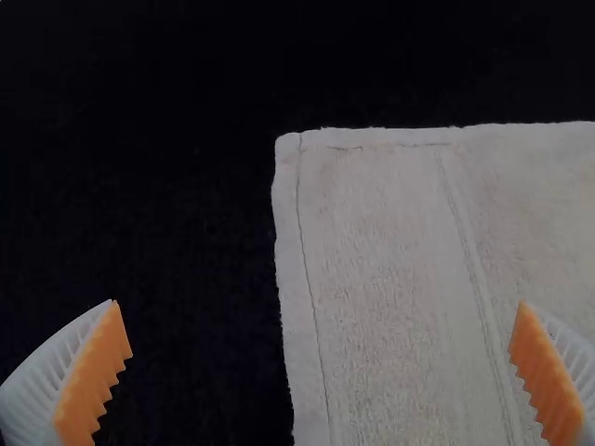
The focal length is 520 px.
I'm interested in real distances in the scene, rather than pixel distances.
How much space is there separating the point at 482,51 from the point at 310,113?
4.58 inches

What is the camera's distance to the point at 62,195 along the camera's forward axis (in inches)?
9.06

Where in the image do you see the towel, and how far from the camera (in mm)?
(400, 280), 210 mm

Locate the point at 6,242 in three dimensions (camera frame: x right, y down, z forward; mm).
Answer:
(-166, 5, 218)

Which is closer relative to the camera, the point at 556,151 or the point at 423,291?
the point at 423,291

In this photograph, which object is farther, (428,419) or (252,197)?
(252,197)

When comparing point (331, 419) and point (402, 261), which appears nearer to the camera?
point (331, 419)

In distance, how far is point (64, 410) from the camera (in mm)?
83

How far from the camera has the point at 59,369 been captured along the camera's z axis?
0.092m

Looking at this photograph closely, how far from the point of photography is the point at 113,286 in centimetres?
20.8

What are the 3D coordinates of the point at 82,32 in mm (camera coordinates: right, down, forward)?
(-168, -139, 291)

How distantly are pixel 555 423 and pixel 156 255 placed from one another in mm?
178

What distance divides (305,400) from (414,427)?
0.143ft

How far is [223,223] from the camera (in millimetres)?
223

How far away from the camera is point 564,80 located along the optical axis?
0.888ft

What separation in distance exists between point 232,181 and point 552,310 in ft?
0.514

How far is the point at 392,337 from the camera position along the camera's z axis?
0.199 meters

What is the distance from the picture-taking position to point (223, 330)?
0.660ft
